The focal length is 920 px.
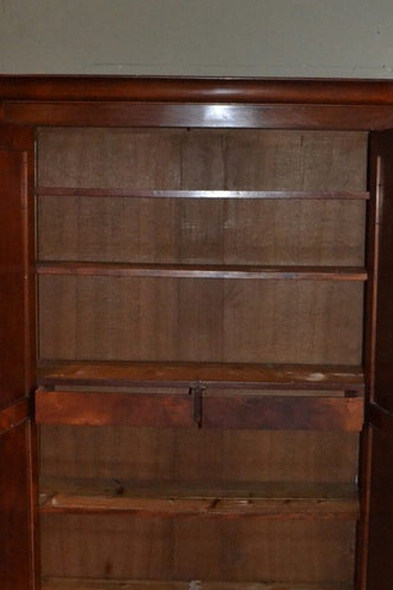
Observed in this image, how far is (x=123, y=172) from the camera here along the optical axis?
305 centimetres

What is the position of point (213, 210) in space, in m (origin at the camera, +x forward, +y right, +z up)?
(3.06, 0.05, 0.28)

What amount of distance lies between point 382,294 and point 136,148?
0.93 m

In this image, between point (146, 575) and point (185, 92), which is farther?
point (146, 575)

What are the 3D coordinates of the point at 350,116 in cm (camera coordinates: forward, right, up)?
(275, 45, 52)

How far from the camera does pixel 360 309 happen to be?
3.05 metres

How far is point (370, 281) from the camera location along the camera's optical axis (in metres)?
2.83

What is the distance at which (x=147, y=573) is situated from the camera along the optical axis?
10.4 ft

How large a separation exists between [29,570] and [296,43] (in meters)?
1.87

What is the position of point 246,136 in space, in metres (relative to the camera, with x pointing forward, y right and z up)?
(3.03, 0.16, 0.51)

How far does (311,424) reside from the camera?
9.12 feet

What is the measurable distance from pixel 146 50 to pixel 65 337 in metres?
0.97

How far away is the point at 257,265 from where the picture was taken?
3020 mm

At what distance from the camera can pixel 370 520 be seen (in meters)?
2.84

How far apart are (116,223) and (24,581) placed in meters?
1.17

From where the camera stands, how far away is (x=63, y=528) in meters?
3.15

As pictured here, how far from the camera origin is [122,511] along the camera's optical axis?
2.87 meters

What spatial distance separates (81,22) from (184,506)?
1.59m

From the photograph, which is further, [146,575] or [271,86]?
[146,575]

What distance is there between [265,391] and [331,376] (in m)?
0.22
